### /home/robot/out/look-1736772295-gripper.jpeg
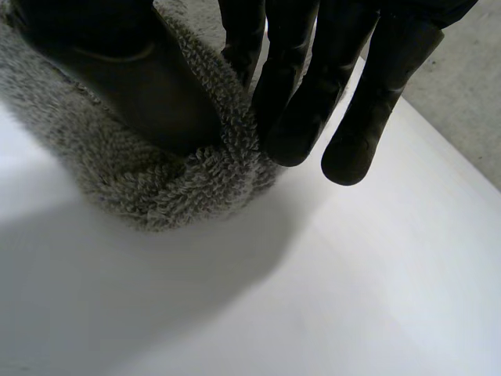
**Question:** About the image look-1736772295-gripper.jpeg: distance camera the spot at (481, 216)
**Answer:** 14.8 inches.

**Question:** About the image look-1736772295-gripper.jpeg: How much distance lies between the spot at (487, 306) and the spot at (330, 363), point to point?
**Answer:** 7.1 inches.

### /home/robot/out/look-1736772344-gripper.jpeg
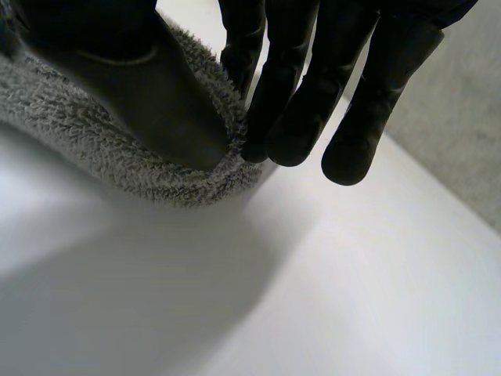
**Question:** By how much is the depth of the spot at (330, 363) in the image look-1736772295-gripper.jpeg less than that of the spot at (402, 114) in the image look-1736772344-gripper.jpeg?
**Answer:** 19.1 inches.

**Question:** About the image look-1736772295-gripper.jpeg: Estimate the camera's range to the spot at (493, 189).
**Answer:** 21.1 inches.

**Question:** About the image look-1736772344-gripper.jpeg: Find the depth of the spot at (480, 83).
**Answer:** 21.1 inches.

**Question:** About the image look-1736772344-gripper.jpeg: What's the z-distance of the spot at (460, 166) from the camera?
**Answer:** 22.9 inches.

